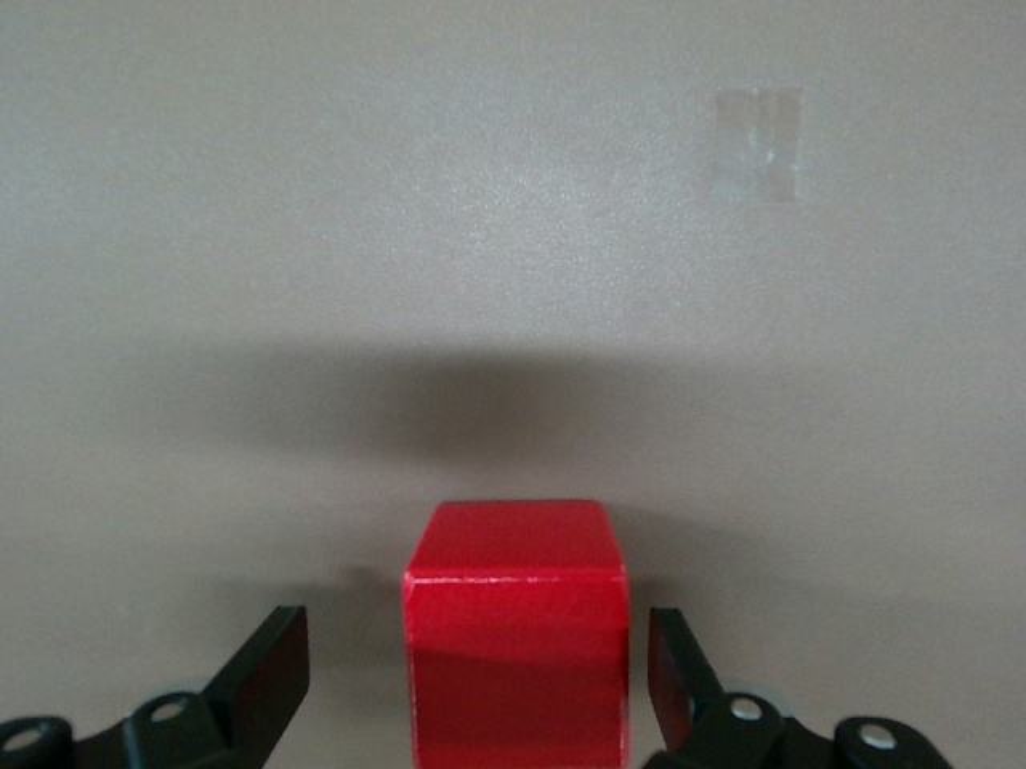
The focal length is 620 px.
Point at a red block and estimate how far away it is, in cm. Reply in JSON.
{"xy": [515, 585], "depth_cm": 13.3}
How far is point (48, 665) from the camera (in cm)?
18.2
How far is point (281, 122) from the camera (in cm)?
16.1
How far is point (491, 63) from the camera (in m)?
0.159
